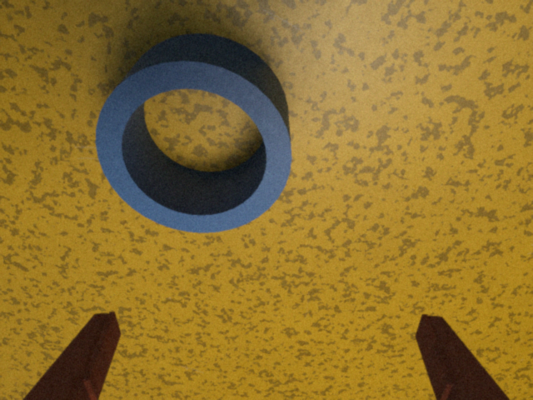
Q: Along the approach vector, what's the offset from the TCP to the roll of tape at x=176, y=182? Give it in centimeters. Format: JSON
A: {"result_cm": 13.8}
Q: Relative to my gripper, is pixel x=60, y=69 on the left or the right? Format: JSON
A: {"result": "left"}
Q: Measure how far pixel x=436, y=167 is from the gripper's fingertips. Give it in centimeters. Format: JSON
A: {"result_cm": 19.7}
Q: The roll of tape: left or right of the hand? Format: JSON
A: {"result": "left"}
